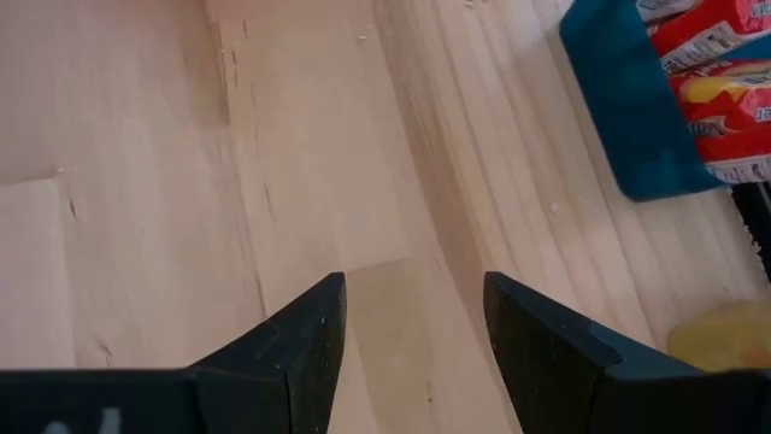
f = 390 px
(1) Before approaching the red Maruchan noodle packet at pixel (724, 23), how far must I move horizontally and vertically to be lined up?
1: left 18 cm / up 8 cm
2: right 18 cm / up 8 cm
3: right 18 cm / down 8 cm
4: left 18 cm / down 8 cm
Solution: 2
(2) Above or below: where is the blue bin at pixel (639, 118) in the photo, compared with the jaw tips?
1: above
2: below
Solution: 1
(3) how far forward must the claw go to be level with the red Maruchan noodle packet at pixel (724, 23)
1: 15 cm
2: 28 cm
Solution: 1
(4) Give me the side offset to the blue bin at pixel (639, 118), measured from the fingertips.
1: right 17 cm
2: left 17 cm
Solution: 1
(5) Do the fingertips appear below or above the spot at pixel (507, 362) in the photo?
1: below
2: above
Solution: 2
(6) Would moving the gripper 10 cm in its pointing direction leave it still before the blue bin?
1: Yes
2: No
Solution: 1
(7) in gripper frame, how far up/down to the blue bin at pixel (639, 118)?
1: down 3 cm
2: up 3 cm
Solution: 2
